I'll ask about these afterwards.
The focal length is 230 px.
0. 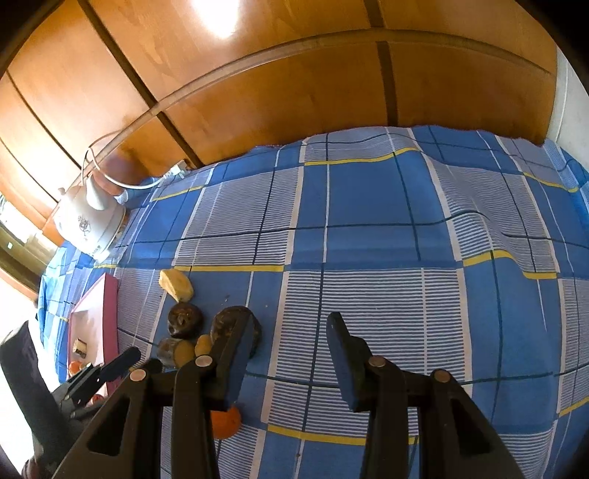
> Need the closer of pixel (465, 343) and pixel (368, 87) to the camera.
Pixel (465, 343)
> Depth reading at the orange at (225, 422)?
Approx. 14.2cm
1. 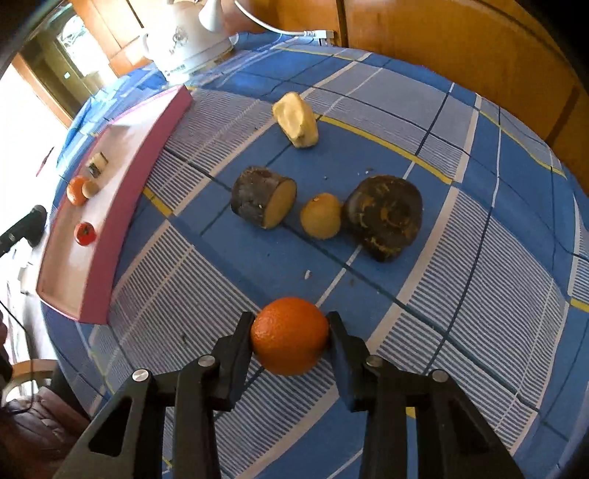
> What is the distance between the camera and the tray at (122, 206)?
Approx. 15.8cm
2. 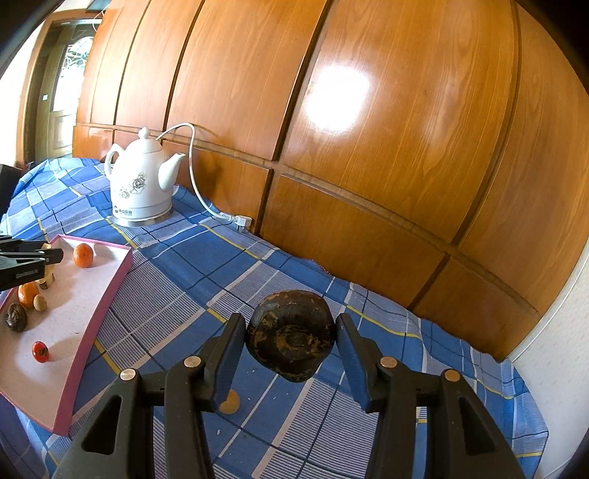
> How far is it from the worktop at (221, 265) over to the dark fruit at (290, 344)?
Approx. 29.4cm
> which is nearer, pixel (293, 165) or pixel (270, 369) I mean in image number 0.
Pixel (270, 369)
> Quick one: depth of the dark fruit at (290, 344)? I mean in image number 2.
Approx. 11.1cm
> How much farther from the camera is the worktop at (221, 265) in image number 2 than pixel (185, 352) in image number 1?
25.0cm
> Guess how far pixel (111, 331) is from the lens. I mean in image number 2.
Approx. 20.8cm
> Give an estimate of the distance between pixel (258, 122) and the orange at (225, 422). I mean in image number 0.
Approx. 40.8cm
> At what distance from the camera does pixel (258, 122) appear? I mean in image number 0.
Approx. 33.2cm
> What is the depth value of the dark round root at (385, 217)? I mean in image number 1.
Approx. 11.3cm
